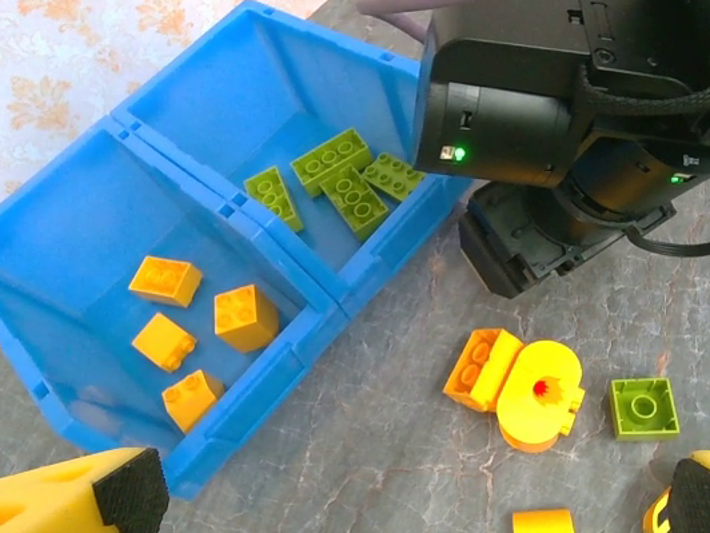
- Someone who gets it right says the small green square at 646,408 is on which side of the gripper in the camera view, right or left?
= right
- Suppose a calibration error shifted a marker from the orange brick at 478,368 to the small green square at 646,408. In which direction is the shift, right or left?
= right
- Would the orange brick at 478,368 be in the half of this photo touching the neighbouring image if the neighbour went on the right?
= yes
